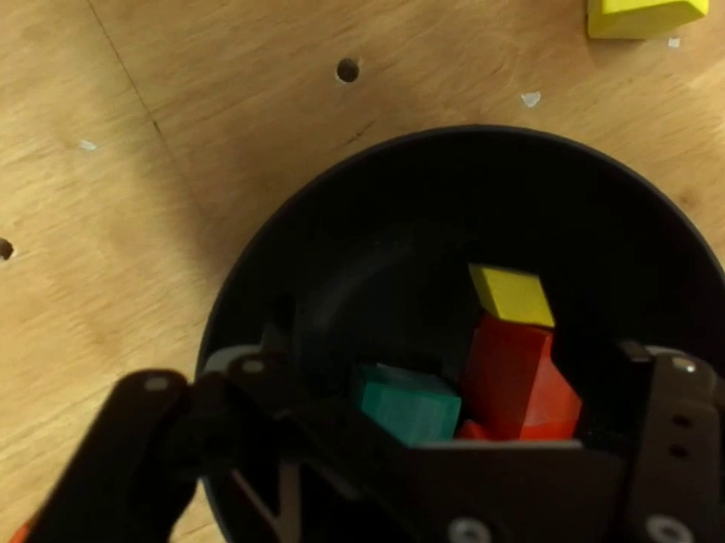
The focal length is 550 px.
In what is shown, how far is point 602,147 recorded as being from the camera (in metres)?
0.237

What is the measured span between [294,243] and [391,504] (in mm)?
133

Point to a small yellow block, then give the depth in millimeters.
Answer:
[516, 299], 215 millimeters

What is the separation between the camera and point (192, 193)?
8.85 inches

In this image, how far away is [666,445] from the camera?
89mm

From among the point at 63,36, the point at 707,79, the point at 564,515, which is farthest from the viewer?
the point at 707,79

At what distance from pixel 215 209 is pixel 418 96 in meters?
0.095

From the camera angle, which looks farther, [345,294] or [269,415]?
[345,294]

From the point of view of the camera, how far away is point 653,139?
23.8cm

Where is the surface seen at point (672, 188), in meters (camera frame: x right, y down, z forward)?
(0.130, -0.035, 0.240)

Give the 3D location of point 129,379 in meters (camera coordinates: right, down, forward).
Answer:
(-0.046, 0.022, 0.108)

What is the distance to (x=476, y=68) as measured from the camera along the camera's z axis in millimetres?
231

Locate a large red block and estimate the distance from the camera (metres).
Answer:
(505,381), 0.207 metres

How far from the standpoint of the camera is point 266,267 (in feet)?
0.613

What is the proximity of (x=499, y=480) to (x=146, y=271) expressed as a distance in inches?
7.06

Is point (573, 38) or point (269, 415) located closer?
point (269, 415)

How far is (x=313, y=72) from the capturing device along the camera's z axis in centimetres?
22.6

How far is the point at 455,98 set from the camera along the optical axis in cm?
23.1

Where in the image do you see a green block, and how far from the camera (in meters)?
(412, 411), 0.206 meters

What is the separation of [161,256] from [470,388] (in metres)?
0.137
